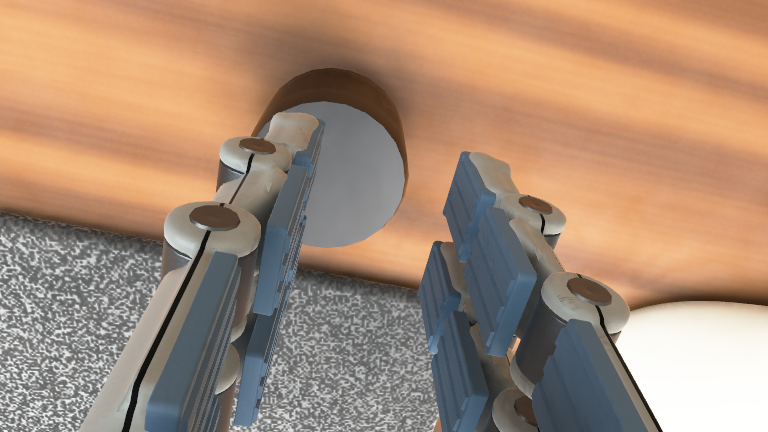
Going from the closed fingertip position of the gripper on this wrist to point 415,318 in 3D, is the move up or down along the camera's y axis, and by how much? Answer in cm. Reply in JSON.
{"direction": "down", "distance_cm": 4.8}

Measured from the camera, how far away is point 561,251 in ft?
1.06

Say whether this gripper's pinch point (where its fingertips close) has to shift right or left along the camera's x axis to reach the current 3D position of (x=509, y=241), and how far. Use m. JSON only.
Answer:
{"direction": "right", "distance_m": 0.027}

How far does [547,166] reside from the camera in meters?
0.30

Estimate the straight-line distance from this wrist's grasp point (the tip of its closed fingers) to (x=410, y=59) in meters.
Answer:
0.15

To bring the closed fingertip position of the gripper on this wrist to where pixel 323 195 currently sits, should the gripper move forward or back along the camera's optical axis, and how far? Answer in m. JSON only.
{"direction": "forward", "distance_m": 0.102}

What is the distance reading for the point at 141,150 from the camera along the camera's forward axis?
292 millimetres

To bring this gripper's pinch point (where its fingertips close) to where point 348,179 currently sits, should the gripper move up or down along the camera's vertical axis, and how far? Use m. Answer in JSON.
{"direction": "up", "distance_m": 0.023}

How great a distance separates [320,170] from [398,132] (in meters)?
0.04

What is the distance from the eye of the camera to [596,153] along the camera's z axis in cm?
29.8

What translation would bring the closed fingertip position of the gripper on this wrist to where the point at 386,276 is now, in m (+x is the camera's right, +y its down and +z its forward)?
(0.004, 0.025, 0.179)

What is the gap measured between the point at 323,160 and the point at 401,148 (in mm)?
32

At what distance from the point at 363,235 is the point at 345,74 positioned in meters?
0.07

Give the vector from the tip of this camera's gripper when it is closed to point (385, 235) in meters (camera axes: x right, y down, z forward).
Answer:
(0.003, 0.002, 0.168)

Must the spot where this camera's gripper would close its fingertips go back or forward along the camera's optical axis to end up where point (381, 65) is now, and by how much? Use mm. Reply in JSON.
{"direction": "forward", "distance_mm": 127}

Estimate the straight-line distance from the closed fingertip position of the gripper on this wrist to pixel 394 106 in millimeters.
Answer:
145

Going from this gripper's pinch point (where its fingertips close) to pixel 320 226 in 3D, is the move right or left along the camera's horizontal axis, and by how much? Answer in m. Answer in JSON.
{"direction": "left", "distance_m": 0.025}

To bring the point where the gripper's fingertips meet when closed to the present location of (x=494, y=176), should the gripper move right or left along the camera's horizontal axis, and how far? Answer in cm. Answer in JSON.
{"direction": "right", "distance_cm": 2.9}

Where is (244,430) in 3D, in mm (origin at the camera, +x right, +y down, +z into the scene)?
(-85, 131, 361)

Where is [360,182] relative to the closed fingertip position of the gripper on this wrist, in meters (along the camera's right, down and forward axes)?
(-0.008, -0.022, 0.099)
